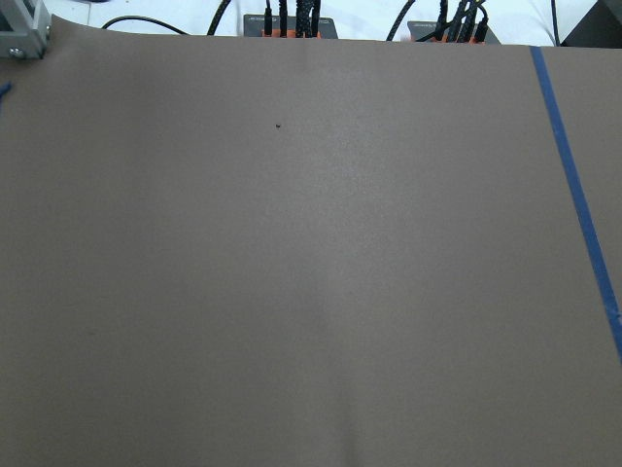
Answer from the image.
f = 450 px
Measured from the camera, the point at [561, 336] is 0.29 meters away.
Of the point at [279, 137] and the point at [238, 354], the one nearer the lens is the point at [238, 354].
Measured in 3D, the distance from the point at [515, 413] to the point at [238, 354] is 0.17 meters.
